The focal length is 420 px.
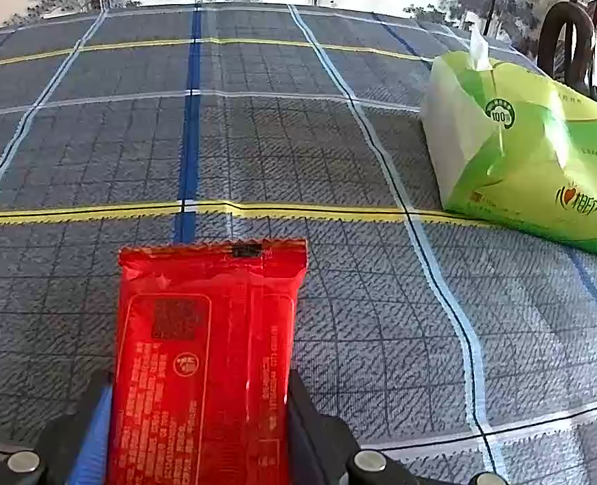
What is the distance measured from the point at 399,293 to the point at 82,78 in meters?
0.255

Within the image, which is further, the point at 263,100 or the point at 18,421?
the point at 263,100

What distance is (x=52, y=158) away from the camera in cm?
19.1

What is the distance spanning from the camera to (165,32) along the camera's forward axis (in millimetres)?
334

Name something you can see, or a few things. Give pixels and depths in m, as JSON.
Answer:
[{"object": "red snack packet", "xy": [208, 399], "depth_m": 0.101}, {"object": "green tissue pack", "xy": [537, 159], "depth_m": 0.172}, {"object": "checked tablecloth", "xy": [201, 125], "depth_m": 0.224}]

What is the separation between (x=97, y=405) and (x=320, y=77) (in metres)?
0.266

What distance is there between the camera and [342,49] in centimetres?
34.5

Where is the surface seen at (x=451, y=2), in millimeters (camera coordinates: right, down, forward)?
(437, -613, 925)

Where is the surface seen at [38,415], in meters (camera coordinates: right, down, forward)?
(-0.077, 0.054, 0.103)

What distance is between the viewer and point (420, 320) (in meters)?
0.152

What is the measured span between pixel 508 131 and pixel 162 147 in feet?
0.562

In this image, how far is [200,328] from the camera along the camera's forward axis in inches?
4.41

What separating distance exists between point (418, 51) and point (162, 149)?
29.4 cm

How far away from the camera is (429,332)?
0.149 metres

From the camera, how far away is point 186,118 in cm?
22.7

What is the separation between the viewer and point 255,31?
0.351 m

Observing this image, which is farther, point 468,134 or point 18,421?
point 468,134

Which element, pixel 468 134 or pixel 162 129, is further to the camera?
pixel 162 129
